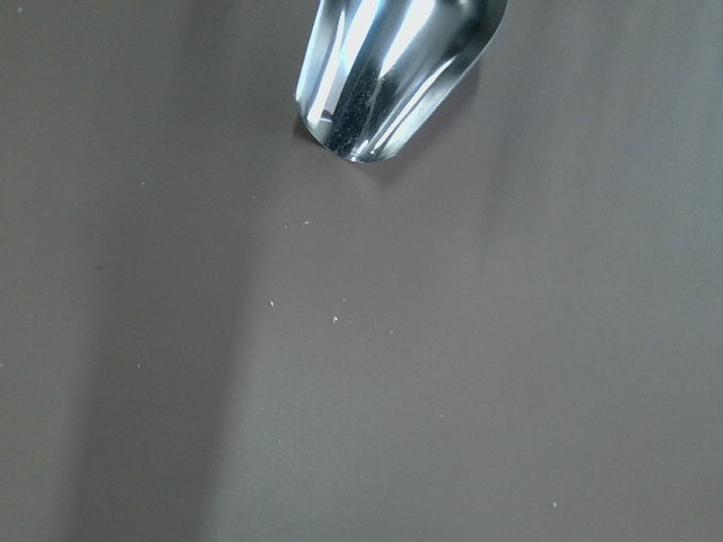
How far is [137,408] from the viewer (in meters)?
0.326

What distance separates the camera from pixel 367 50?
30.1cm

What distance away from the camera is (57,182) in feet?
1.033

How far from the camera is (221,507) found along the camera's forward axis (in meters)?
0.334

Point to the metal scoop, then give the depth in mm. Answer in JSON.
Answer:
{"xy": [383, 68], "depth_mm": 304}

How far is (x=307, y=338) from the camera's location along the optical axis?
13.02 inches

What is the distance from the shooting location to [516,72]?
32.8 centimetres

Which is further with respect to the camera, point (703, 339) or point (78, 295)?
point (703, 339)

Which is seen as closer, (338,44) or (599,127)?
(338,44)

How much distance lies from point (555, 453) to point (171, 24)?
1.194 ft

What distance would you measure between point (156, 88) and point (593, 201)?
28.2 centimetres

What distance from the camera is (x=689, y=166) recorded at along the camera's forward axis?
33.9 centimetres

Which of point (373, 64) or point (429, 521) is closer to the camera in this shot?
point (373, 64)

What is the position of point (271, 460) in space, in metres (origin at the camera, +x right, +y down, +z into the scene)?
(-0.058, 0.122, 0.334)

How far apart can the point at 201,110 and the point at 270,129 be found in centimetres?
4.3

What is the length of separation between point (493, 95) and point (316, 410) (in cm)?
22.9

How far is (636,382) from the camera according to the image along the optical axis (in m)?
0.346

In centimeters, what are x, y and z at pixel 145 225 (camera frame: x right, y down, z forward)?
(-13.3, -2.7, 32.0)
